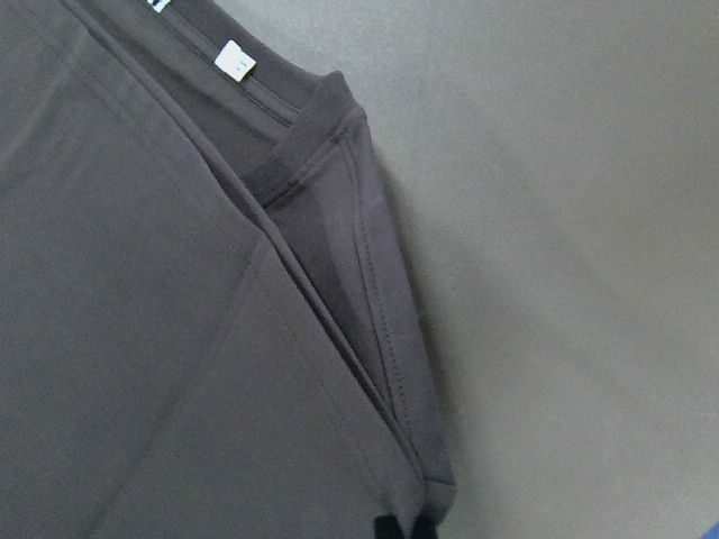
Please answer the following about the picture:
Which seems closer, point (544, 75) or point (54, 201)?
point (544, 75)

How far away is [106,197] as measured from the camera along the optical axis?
251 mm

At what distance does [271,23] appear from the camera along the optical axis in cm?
23.9

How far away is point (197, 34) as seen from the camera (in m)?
0.247

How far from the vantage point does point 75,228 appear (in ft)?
0.832

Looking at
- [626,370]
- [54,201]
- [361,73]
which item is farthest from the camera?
[54,201]

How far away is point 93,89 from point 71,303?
106 millimetres

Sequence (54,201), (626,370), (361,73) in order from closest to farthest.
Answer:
(626,370), (361,73), (54,201)

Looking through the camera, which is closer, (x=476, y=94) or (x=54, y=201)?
(x=476, y=94)

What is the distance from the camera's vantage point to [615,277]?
210 mm

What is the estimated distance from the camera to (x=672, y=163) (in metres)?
0.208

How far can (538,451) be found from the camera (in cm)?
21.3

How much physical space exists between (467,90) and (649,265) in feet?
0.341

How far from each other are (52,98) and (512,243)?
0.235m

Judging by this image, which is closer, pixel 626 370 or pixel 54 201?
pixel 626 370

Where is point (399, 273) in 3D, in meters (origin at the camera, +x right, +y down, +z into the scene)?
(0.016, 0.002, 0.212)

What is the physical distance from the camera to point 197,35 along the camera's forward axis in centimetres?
24.7

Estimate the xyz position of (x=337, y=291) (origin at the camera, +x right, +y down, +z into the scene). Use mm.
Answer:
(-10, 10, 221)

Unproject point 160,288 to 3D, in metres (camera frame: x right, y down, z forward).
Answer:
(-0.093, 0.009, 0.241)

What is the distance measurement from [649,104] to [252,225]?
174 millimetres

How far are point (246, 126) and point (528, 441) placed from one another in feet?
0.605

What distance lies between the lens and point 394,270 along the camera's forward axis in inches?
8.39

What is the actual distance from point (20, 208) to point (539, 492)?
0.905ft
